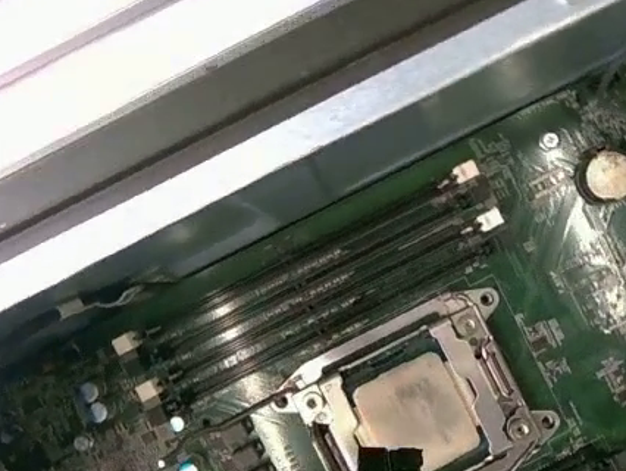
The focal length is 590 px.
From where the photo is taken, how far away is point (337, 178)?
0.646 ft

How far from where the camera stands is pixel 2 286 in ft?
0.314

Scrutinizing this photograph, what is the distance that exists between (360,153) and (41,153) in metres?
0.171

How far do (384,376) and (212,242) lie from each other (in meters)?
0.084

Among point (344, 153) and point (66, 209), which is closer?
point (66, 209)

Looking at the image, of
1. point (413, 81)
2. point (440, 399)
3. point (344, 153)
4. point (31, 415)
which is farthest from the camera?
point (31, 415)

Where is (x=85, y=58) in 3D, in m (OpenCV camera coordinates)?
(-0.104, -0.081, 0.277)

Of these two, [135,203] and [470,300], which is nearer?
[135,203]

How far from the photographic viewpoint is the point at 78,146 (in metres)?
0.094

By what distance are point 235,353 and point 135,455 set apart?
0.195 ft

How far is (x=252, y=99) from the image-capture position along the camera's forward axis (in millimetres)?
92

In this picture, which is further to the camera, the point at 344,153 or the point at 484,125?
the point at 484,125

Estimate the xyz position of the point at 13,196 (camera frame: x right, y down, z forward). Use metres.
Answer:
(-0.047, -0.006, 0.094)

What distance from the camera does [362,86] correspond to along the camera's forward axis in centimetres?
9.1

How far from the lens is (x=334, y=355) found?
0.236 meters

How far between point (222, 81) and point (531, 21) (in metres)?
0.049

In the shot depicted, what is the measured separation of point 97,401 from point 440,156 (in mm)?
172

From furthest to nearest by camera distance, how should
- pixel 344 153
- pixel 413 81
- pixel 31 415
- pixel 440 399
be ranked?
pixel 31 415
pixel 440 399
pixel 344 153
pixel 413 81

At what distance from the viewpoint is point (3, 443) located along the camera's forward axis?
239 millimetres

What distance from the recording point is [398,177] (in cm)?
23.6

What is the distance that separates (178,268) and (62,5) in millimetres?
140

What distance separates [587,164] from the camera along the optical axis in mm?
227

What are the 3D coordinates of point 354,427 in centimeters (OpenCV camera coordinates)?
(1.7, 7.6, 22.9)
